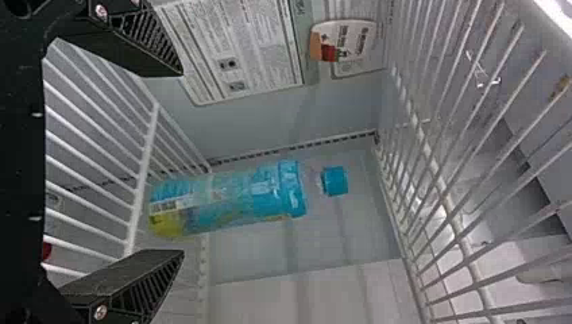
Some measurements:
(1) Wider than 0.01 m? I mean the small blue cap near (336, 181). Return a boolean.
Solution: true
